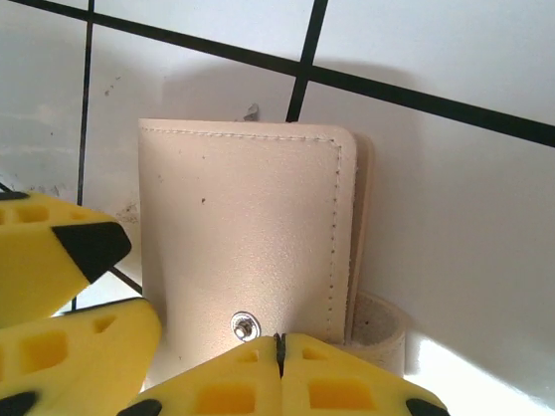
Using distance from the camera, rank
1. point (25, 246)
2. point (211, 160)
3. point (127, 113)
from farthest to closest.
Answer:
point (127, 113), point (25, 246), point (211, 160)

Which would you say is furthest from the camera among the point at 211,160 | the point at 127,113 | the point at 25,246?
the point at 127,113

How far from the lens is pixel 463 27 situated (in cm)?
8.4

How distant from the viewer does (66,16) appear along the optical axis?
0.161 meters

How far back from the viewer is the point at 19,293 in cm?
13.2

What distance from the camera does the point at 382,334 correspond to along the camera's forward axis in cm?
9.7

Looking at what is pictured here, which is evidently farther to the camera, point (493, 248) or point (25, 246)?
point (25, 246)

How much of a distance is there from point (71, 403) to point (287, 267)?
0.057 m

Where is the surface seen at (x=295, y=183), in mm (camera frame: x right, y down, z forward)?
(4, -6, 90)

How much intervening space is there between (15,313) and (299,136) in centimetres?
12.1

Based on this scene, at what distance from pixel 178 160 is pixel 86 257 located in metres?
0.059

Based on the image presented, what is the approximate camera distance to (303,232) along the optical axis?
0.091 meters

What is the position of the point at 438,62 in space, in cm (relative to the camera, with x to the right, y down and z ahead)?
(3.6, -3.3, 8.8)

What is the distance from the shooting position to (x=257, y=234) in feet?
0.319

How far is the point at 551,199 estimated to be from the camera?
8.1cm

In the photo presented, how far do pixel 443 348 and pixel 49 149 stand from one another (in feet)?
0.611

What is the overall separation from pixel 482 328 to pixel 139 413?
7.6cm

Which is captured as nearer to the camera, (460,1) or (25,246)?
(460,1)

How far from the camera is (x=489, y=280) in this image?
0.089 metres

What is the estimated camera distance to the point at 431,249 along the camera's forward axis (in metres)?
0.095

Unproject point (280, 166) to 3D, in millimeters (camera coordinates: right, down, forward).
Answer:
(1, -9, 91)

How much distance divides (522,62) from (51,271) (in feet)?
0.486
